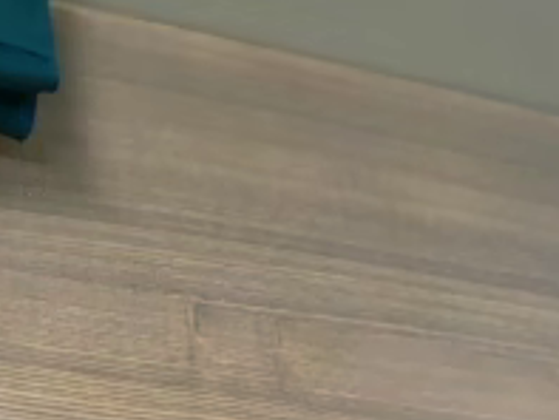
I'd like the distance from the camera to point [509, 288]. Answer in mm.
481 millimetres.
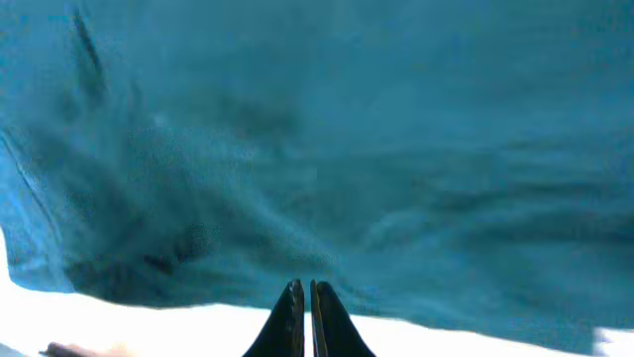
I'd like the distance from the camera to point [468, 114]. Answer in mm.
138 millimetres.
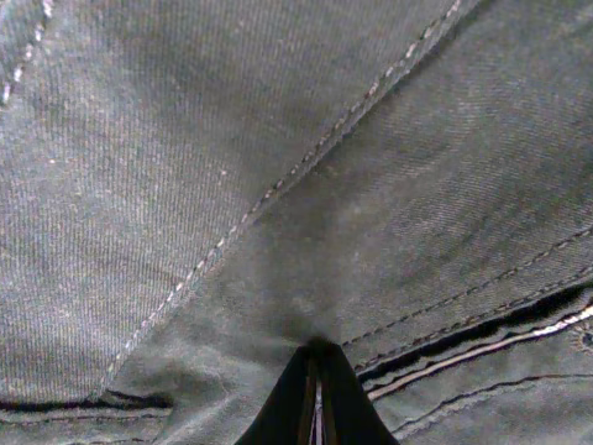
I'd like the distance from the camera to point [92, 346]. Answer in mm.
85 millimetres.
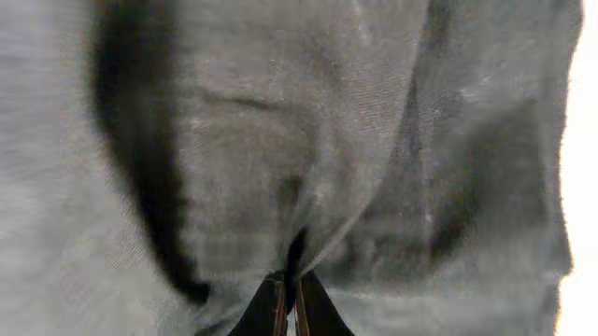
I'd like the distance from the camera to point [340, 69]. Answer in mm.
75 millimetres.
